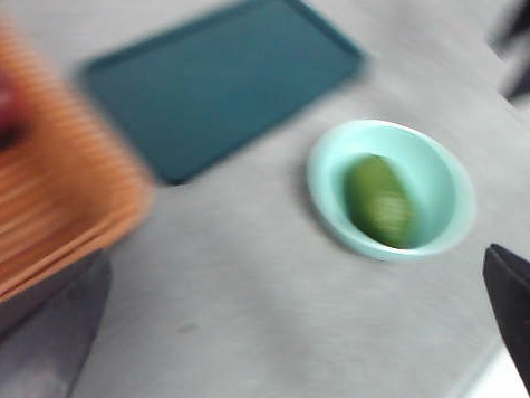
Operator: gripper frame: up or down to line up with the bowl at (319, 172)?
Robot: For pointing at the bowl at (319, 172), the required vertical shift in gripper coordinates is down.
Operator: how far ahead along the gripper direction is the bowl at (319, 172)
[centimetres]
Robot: Approx. 27.7 cm.
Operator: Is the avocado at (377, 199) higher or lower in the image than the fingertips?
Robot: In the image, the avocado at (377, 199) appears higher than the fingertips.
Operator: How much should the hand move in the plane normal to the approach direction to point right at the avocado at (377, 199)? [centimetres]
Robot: Go 6.1 cm to the right and 11.5 cm down.
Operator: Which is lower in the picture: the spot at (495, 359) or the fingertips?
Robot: In the picture, the spot at (495, 359) appears lower than the fingertips.
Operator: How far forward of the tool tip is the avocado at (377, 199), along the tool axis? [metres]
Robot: Something like 0.255 m.
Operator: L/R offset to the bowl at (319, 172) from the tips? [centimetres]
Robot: 1.6 cm to the right.
